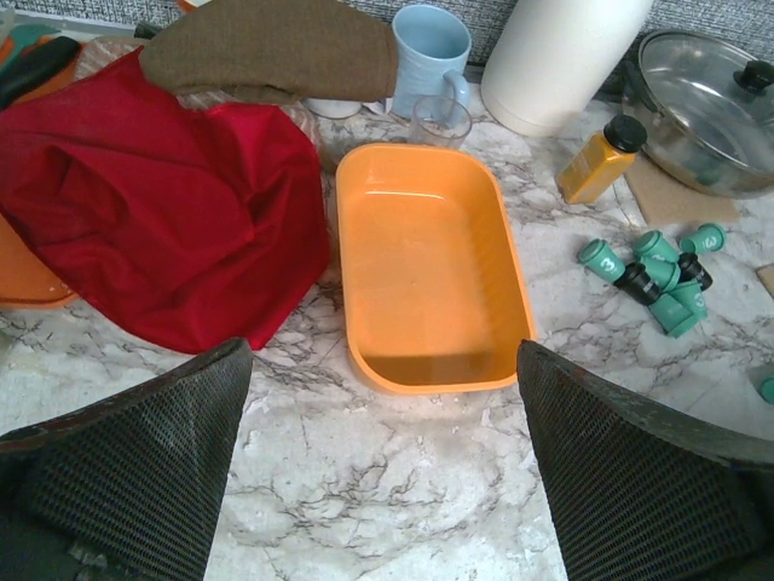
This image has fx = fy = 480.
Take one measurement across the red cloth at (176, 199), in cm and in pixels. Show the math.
Actual size ~ 29.7 cm
Edge pixels: (48, 96), (300, 299)
Apparent size = sqrt((300 - 48)**2 + (299 - 96)**2) = 324 px
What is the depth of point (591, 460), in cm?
9.3
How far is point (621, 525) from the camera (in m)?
0.081
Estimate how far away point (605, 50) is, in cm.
49.7
